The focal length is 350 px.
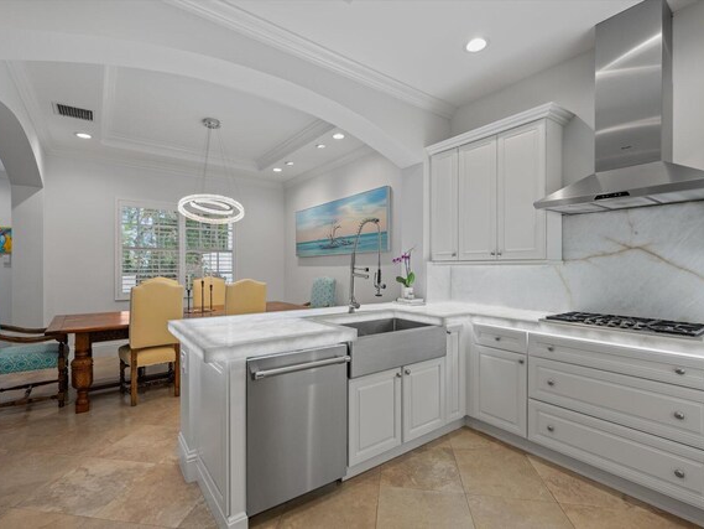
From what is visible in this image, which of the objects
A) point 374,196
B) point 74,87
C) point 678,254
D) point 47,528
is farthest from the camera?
point 374,196

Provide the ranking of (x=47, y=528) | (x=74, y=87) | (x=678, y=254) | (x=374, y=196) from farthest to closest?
(x=374, y=196)
(x=74, y=87)
(x=678, y=254)
(x=47, y=528)

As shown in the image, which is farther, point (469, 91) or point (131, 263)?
point (131, 263)

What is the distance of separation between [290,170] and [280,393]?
180 inches

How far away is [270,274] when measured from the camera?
642cm

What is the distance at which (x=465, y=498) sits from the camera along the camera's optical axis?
193 cm

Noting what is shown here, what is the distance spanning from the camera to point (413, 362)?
2.30 metres

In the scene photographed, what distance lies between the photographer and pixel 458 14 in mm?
2247

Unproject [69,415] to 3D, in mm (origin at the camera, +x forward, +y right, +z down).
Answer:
(2954, -2402, 1284)

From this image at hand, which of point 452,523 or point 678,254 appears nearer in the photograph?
point 452,523

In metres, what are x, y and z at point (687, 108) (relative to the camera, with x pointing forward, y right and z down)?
(2.17, 2.00, -0.93)

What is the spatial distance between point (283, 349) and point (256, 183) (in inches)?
200

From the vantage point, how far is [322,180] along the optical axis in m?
5.62

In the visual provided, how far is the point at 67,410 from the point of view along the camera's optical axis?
3054 mm

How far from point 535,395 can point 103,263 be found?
213 inches

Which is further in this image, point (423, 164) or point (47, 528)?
point (423, 164)

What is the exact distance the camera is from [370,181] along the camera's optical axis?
15.5 feet

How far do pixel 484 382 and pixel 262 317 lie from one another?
1675 millimetres

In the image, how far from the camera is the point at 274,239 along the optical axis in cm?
648

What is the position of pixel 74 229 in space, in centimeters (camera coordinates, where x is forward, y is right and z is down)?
(469, -374, -47)

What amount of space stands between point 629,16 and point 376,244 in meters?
2.96

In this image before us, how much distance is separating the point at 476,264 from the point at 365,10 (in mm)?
2012

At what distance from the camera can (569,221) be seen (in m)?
2.71
